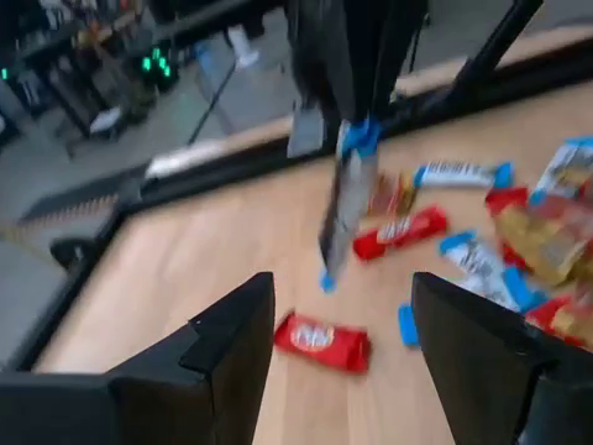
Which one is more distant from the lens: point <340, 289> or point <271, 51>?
Point <271, 51>
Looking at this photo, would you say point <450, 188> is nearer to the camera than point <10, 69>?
Yes
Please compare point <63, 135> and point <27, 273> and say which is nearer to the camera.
Point <27, 273>
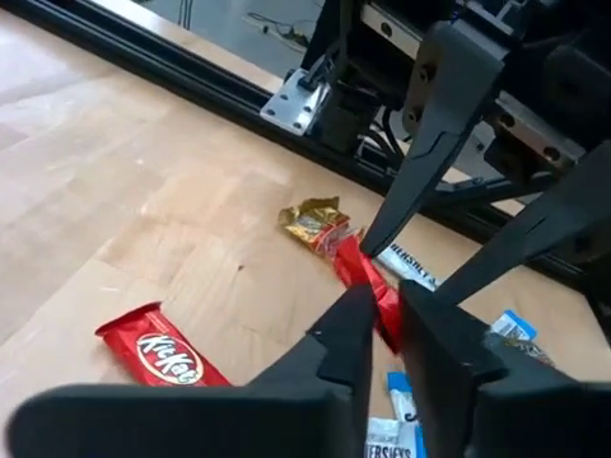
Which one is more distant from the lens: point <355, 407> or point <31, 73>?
Point <31, 73>
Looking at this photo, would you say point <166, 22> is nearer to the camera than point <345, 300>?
No
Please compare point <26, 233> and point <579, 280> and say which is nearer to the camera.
Point <26, 233>
